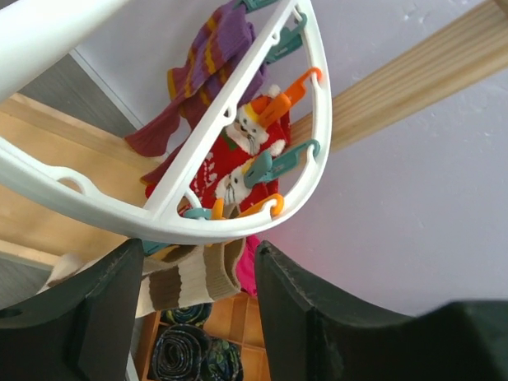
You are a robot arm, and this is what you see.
### Quick one: lateral offset from the jaws to the wooden post at column 482, row 43?
right by 17 centimeters

### What's the approach distance from the fingertips to the wooden post at column 482, row 43?
around 13 centimeters

